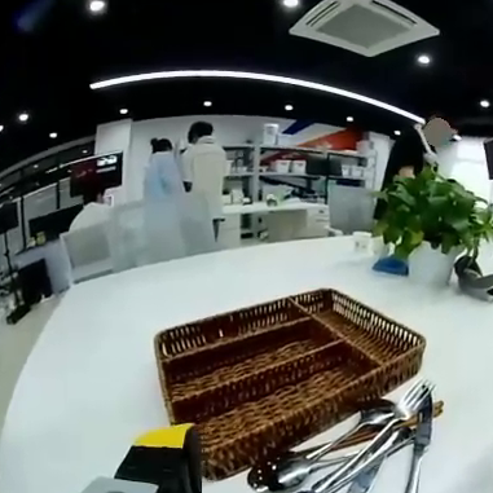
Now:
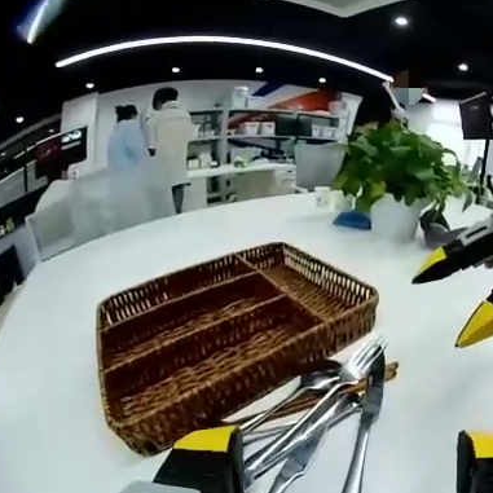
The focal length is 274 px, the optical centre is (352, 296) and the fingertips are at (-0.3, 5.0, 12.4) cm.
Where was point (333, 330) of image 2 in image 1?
[387, 373]
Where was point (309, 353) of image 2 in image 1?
[367, 393]
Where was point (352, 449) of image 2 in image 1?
[407, 474]
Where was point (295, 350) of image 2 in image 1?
[357, 390]
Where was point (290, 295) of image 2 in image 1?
[347, 340]
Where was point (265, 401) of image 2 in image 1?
[329, 434]
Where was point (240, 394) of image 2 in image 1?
[306, 427]
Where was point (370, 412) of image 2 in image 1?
[422, 443]
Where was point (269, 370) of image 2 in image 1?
[334, 407]
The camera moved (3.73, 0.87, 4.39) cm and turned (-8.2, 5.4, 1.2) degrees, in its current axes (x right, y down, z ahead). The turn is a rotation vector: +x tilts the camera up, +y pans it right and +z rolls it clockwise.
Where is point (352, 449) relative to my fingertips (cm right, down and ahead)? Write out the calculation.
Same point in image 1: (407, 474)
Lens distortion: too large to triangulate
Depth ≈ 22.5 cm
Right of the camera ≈ 0.0 cm
Down from the camera ≈ 14.1 cm
Offset = (right, down, depth) − fingertips = (0.0, 14.1, 22.5) − (-0.3, 5.0, 12.4) = (0.3, 9.1, 10.1) cm
Would the fingertips close on that exact spot? no
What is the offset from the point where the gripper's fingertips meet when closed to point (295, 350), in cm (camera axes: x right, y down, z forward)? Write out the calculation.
Same point in image 1: (357, 390)
Lens distortion: small
Corrected for the turn = (357, 390) rotated by (8.2, -5.4, -1.2) degrees = (333, 348)
Disparity in x = 333 − 295 = 38 px
Pixels from centre = 333 − 352 = -19 px
Depth = (focal length × move right − pixels from centre × move ahead) / disparity = (274 × 3.73 − (-19) × 4.39) / 38 = (1022.02 − (-83.41)) / 38 = 1105.43 / 38 = 29.1 cm
Right of the camera = (x − centre x) × depth / focal length = (295 − 352) × 29.1 / 274 = -6.1 cm
Down from the camera = (y − centre y) × depth / focal length = (350 − 296) × 29.1 / 274 = 5.7 cm
Offset = (right, down, depth) − fingertips = (-6.1, 5.7, 29.1) − (-0.3, 5.0, 12.4) = (-5.8, 0.7, 16.7) cm
Would the fingertips close on that exact spot? no
